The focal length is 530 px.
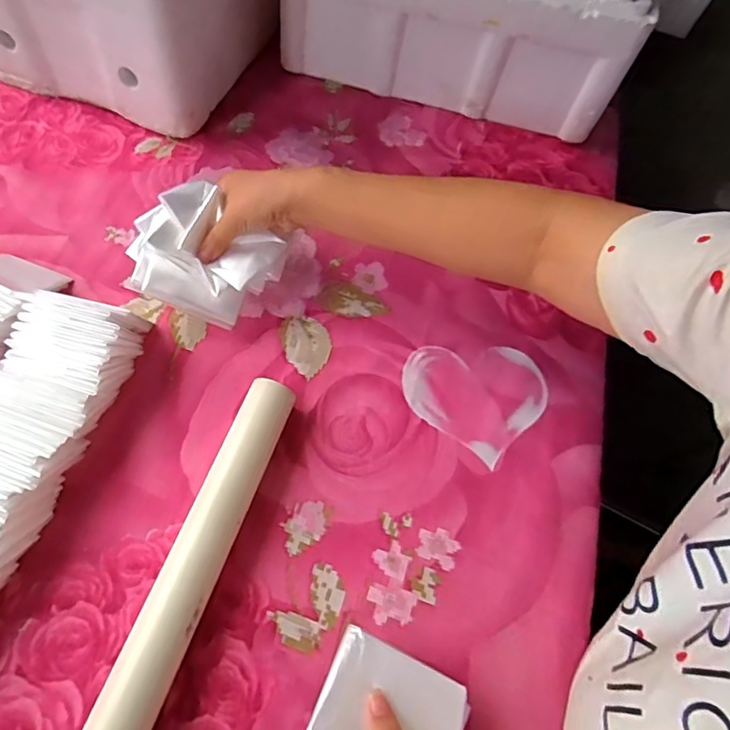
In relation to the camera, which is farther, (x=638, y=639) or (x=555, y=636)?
(x=555, y=636)

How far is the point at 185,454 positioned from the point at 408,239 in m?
0.253

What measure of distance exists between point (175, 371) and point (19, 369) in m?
0.126

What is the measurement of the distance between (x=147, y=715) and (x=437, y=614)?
208 millimetres

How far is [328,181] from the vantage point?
0.407m

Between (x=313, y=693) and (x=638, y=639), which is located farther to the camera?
(x=313, y=693)

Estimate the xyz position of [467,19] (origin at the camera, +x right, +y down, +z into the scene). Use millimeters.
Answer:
(105, -362, 553)

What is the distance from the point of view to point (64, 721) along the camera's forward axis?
1.124 feet

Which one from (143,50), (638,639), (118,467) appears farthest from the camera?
(143,50)

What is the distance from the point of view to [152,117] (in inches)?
22.27

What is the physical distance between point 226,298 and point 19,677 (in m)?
0.317

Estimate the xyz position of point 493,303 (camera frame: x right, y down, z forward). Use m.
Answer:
(0.124, -0.062, 0.542)

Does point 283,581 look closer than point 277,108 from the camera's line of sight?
Yes

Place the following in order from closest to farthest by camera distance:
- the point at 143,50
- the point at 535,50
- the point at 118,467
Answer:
1. the point at 118,467
2. the point at 143,50
3. the point at 535,50

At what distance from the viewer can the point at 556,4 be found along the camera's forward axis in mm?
537

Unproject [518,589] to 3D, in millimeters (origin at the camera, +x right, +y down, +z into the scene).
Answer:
(113, 168, 428)

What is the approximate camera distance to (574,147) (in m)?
0.655

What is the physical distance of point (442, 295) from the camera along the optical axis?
543 mm

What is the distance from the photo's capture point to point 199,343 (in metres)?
0.480

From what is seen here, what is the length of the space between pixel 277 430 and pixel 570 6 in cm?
50.6

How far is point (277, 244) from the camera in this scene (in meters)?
0.460

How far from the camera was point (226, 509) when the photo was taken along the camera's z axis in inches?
15.63

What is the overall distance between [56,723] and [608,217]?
490 mm
